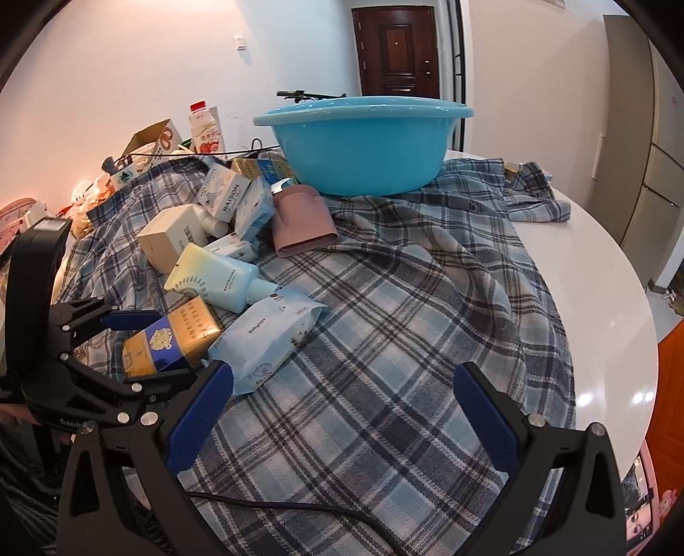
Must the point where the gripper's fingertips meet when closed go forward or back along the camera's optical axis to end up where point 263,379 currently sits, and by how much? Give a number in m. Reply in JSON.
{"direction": "forward", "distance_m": 0.028}

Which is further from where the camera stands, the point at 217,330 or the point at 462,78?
the point at 462,78

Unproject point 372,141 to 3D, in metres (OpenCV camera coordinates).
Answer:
(0.032, -0.147, 0.237)

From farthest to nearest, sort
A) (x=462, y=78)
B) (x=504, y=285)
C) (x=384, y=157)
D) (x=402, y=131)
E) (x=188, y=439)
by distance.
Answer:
(x=462, y=78)
(x=384, y=157)
(x=402, y=131)
(x=504, y=285)
(x=188, y=439)

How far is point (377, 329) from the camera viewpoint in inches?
7.22

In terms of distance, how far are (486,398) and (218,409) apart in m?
0.100

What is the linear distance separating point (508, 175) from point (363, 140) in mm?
279

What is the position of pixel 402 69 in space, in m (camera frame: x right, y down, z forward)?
(0.886, -3.185, 2.789)

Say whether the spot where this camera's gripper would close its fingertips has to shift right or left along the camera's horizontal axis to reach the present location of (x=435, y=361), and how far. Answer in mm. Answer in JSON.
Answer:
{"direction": "right", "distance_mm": 60}

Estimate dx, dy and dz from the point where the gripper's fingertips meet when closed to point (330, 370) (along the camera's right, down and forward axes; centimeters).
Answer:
(-0.8, 1.7, 3.5)

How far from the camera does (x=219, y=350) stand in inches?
6.18

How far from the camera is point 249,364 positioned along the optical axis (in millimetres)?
147

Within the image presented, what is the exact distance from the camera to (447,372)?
15.2cm

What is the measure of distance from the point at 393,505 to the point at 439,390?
0.244 ft

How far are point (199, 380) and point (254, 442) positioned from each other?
0.240 feet

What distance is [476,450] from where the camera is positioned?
11.2 centimetres

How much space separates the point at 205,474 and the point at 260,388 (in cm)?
7.1

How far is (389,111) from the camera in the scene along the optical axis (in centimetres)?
19.3

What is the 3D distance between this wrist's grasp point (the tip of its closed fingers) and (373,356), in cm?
4.5

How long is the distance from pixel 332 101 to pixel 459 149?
97.55 inches

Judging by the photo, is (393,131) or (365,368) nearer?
(365,368)

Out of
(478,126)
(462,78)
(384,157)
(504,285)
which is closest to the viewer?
(504,285)

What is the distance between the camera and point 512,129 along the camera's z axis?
107.9cm

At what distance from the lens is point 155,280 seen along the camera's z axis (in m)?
0.249

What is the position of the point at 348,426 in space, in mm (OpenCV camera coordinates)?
(4, 80, 136)

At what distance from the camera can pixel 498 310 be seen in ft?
0.527

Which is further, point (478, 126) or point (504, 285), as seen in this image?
point (478, 126)
